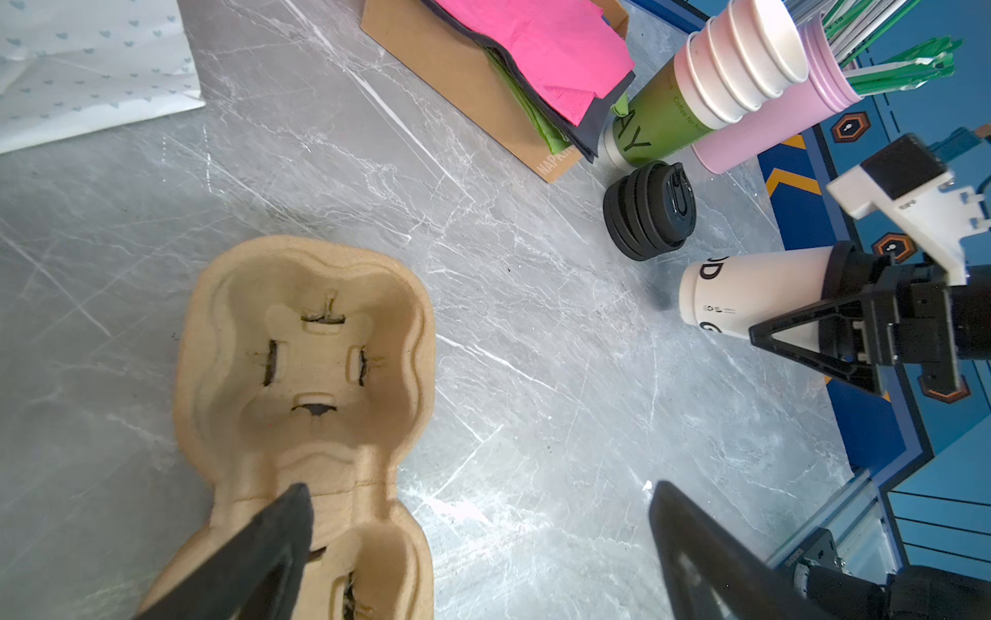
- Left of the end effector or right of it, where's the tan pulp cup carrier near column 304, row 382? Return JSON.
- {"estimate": "left"}
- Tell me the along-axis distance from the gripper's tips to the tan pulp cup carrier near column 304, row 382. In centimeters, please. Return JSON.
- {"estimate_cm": 9.0}
